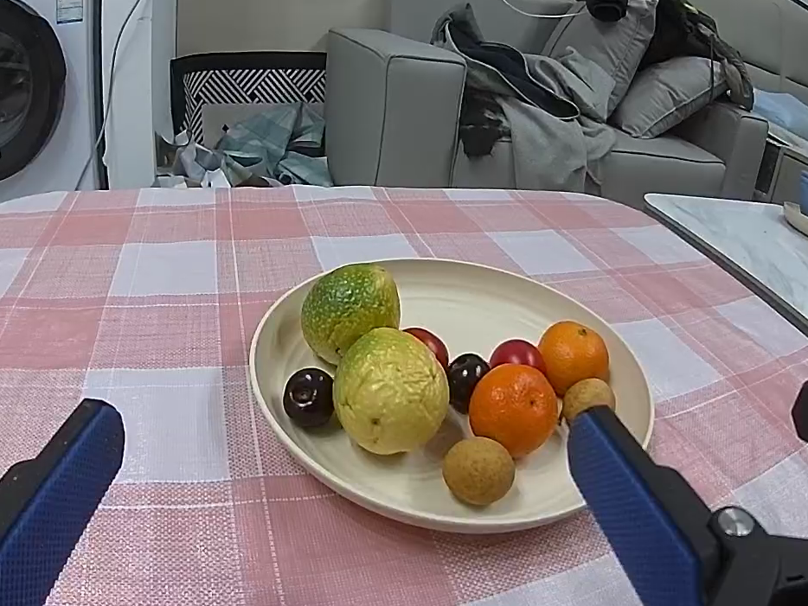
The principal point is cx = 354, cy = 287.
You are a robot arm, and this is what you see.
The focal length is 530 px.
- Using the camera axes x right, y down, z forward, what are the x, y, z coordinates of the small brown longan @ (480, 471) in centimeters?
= [5.1, 8.2, 18.2]
